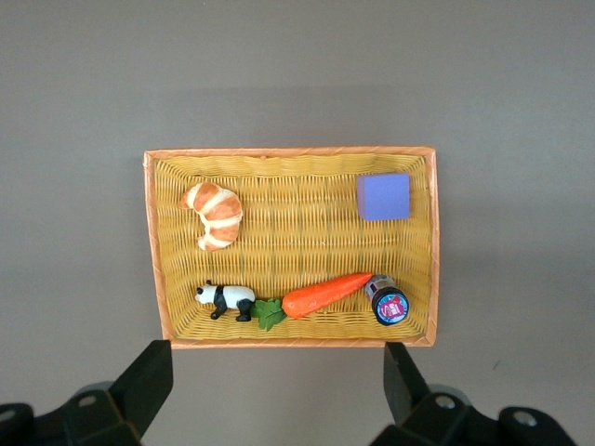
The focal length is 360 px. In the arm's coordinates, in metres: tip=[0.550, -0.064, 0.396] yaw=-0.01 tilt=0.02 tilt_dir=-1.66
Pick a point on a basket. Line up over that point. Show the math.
Basket: pixel (304, 236)
Where the gripper would land: (294, 240)
Error right in the image ~ 0.016 m
Error up in the image ~ 0.007 m
Image right, in the arm's axes = (cos(yaw), sin(yaw)) = (cos(-0.01), sin(-0.01)) = (1.000, -0.010)
Image up, in the arm's axes = (-sin(yaw), cos(yaw)) = (0.010, 1.000)
Move = error right * image right + error up * image up = 0.016 * (1.000, -0.010) + 0.007 * (0.010, 1.000) = (0.016, 0.007) m
Target = tip + move = (0.550, -0.064) + (0.016, 0.007) = (0.566, -0.057) m
Distance to move = sqrt(0.016**2 + 0.007**2) = 0.017 m
Already lined up (within 0.02 m)? 0.017 < 0.02, so yes
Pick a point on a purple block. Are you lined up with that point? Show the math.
Purple block: pixel (383, 194)
Where the gripper would land: (294, 240)
Error right in the image ~ 0.122 m
Error up in the image ~ 0.070 m
Image right, in the arm's axes = (cos(yaw), sin(yaw)) = (cos(-0.01), sin(-0.01)) = (1.000, -0.010)
Image up, in the arm's axes = (-sin(yaw), cos(yaw)) = (0.010, 1.000)
Move = error right * image right + error up * image up = 0.122 * (1.000, -0.010) + 0.070 * (0.010, 1.000) = (0.123, 0.069) m
Target = tip + move = (0.550, -0.064) + (0.123, 0.069) = (0.673, 0.005) m
Distance to move = sqrt(0.123**2 + 0.069**2) = 0.141 m
Lined up (within 0.02 m)? 0.141 >= 0.02, so no
